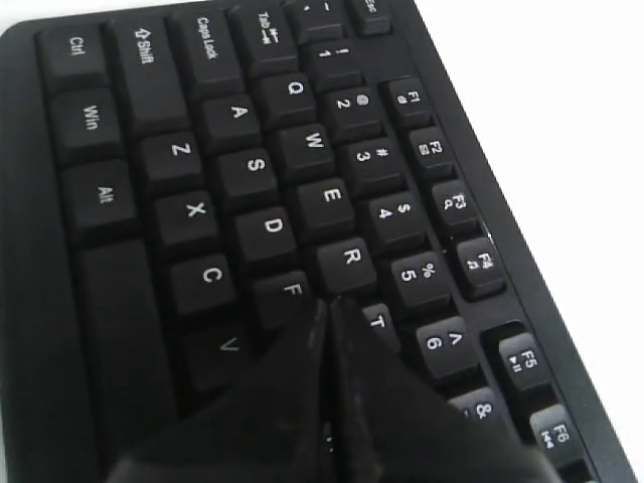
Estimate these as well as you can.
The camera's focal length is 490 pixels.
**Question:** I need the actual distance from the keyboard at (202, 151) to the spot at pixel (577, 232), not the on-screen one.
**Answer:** 13.3 cm

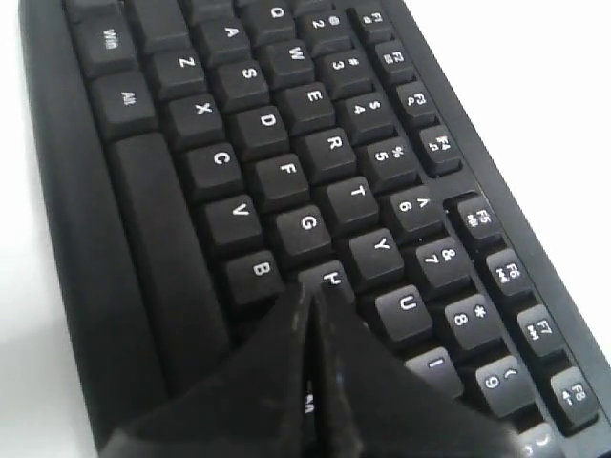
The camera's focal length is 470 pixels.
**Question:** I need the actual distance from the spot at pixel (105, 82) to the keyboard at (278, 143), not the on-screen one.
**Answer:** 5.9 cm

